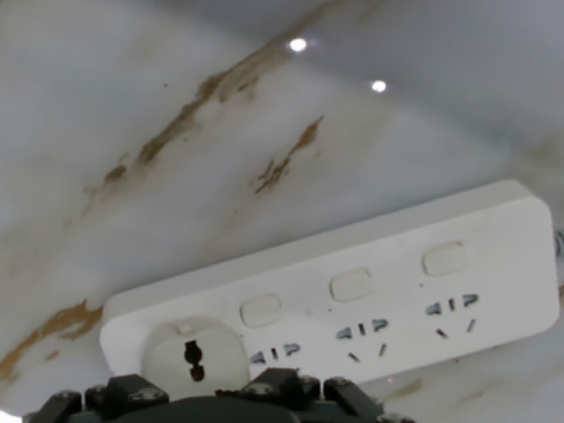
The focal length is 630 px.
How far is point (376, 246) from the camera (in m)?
0.283
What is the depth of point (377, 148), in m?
0.293
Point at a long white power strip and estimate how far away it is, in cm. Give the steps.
Position in the image: (419, 285)
Endpoints: (117, 373), (554, 247)
Span in pixels = √((554 − 117)² + (373 − 247)²) = 455 px
Physical span ≈ 20.7 cm
Distance from the camera = focal length × physical span ÷ span in pixels = 630 × 20.7 ÷ 455 = 28.7 cm
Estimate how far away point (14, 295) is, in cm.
31.3
